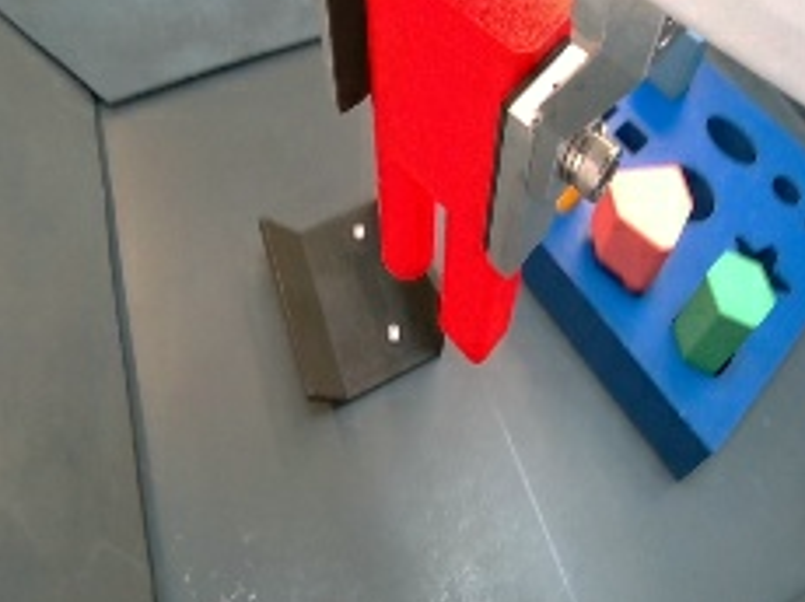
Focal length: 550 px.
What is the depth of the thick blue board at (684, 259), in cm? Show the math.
True size ≈ 23.6 cm
Edges: (588, 362), (796, 140)
Size in the image = √((796 − 588)² + (362 − 140)²) = 304 px
Distance = focal length × true size / size in the image = 550 × 23.6 / 304 = 42.7 cm
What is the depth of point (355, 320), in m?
0.426
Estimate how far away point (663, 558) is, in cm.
36.6
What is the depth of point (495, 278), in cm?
15.0
